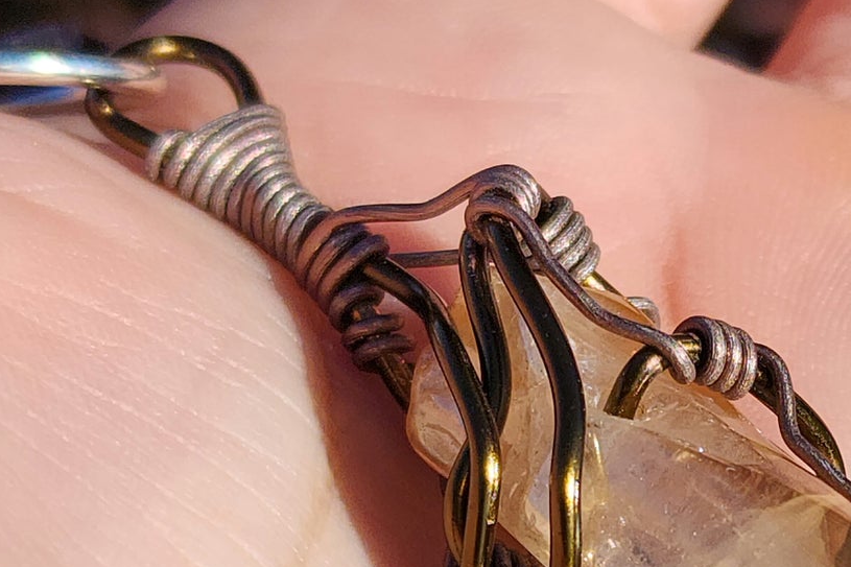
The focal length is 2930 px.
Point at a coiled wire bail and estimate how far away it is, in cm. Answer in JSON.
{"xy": [261, 192], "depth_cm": 13.0}
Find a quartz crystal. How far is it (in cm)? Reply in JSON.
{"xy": [733, 554], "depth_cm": 12.2}
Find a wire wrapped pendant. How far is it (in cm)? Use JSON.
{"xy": [641, 493], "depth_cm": 12.4}
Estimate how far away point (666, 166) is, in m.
0.144
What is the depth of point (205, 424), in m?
0.123
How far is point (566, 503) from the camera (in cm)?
12.0
